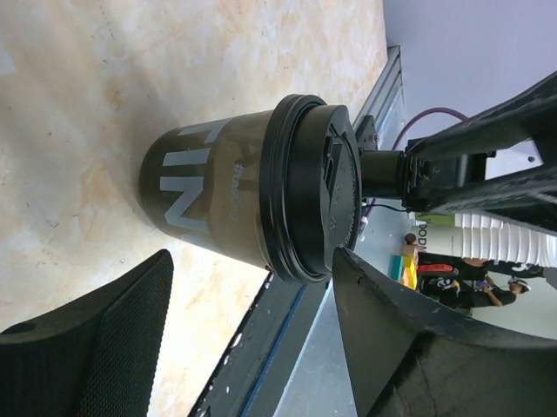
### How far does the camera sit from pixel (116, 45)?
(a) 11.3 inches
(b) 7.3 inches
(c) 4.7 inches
b

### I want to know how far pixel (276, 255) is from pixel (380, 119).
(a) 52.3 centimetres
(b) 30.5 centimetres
a

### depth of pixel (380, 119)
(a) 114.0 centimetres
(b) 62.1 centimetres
b

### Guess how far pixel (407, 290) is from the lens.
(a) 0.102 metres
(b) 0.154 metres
a

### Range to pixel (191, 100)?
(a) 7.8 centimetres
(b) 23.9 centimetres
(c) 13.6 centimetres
b

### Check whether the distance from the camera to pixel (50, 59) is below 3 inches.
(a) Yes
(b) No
b

